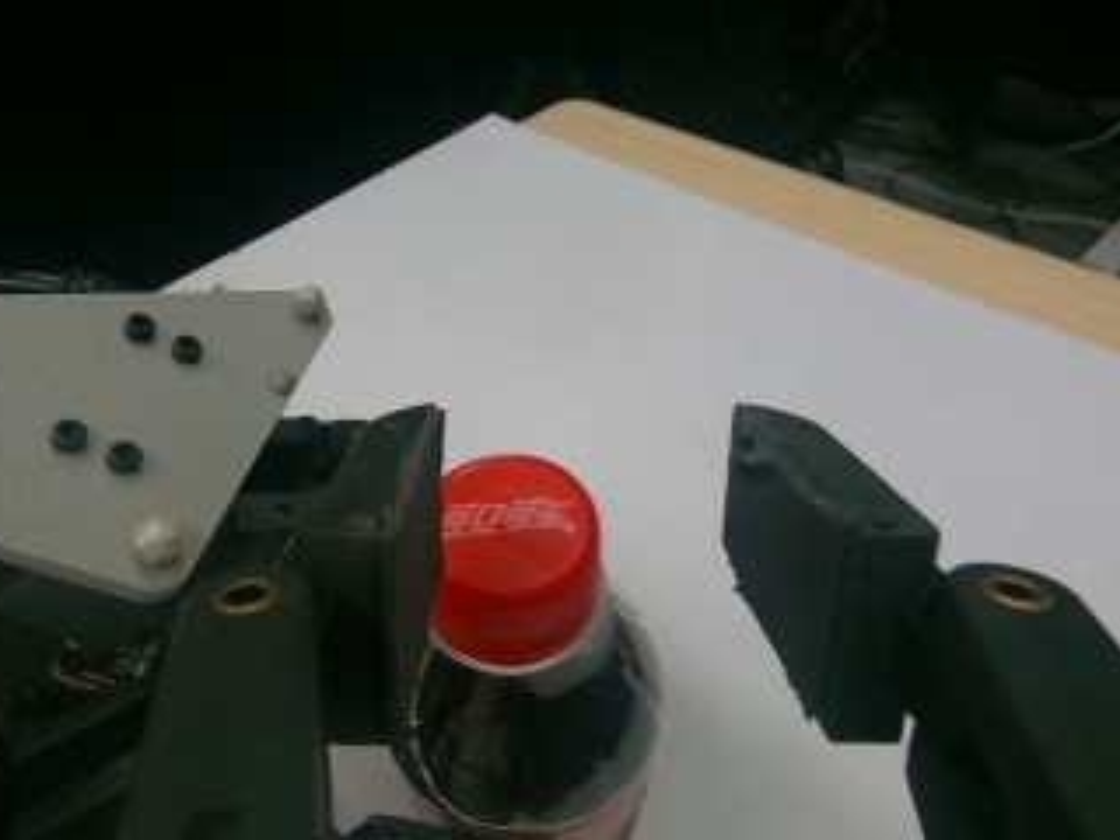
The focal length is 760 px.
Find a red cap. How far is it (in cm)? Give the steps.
Position in the image: (523, 579)
Edges: (518, 456), (518, 666)
Span in pixels = 666 - 456 = 210 px
True span ≈ 3.5 cm
Distance = focal length · true span / span in pixels = 760 · 3.5 / 210 = 12.7 cm
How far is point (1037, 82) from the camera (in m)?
1.73
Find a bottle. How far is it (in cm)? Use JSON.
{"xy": [533, 722], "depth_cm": 14.0}
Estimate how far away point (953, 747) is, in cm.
6.8
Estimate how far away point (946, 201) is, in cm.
150.2
